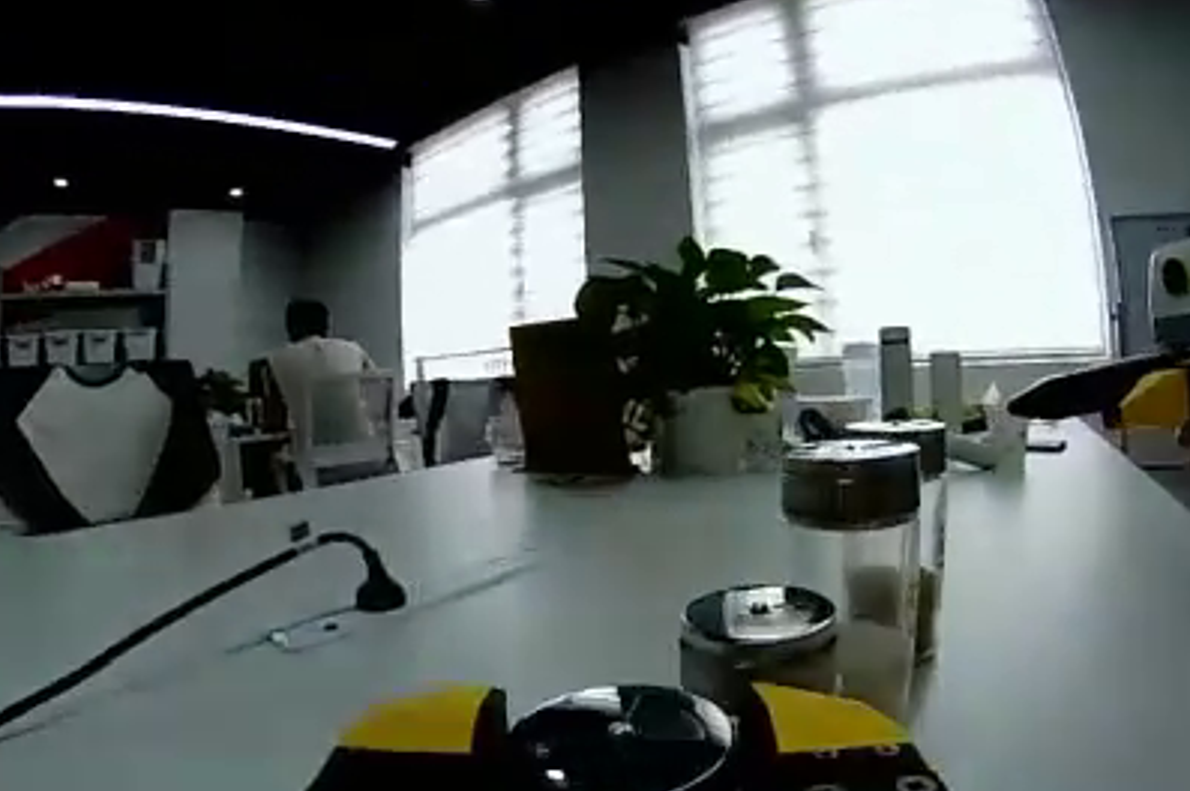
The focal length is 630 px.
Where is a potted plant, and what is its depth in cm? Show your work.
Position in the image: (705, 331)
Edge pixels: (625, 382), (820, 325)
Span in the image = √((820 − 625)² + (382 − 325)²) = 203 px
True span ≈ 32.0 cm
Distance = focal length × true span ÷ span in the image = 630 × 32.0 ÷ 203 = 99.3 cm
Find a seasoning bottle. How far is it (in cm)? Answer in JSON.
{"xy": [624, 789], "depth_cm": 9.2}
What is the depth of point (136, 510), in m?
0.816
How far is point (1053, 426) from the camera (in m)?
1.176
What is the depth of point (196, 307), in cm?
401.4
